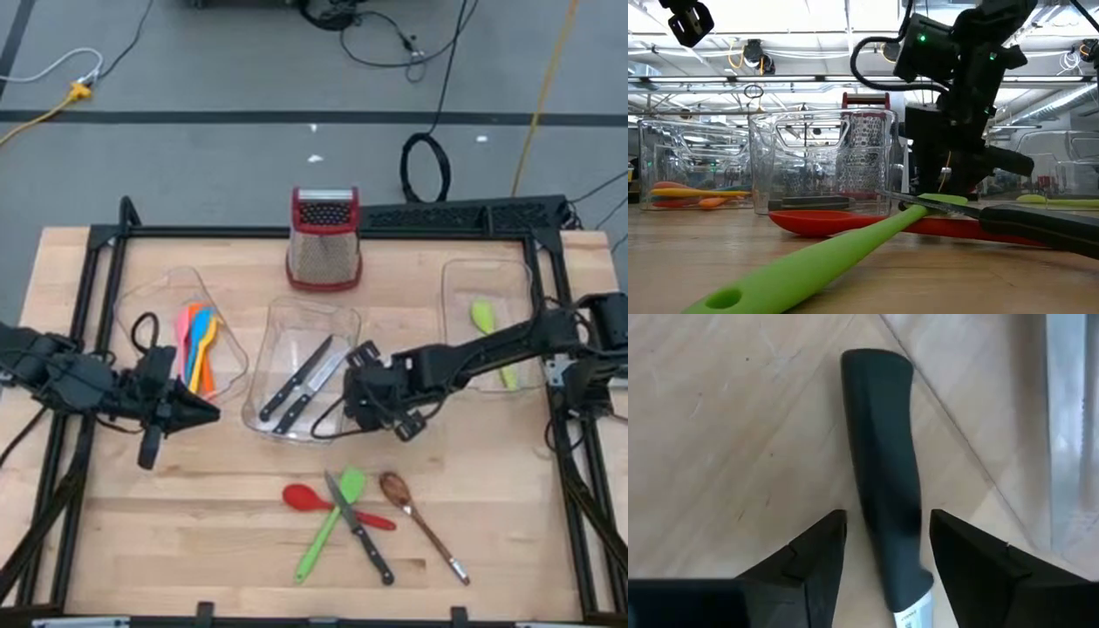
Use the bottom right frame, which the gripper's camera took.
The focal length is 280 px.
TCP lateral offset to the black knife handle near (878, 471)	left 0.003 meters
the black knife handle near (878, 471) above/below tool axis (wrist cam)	up 0.021 meters
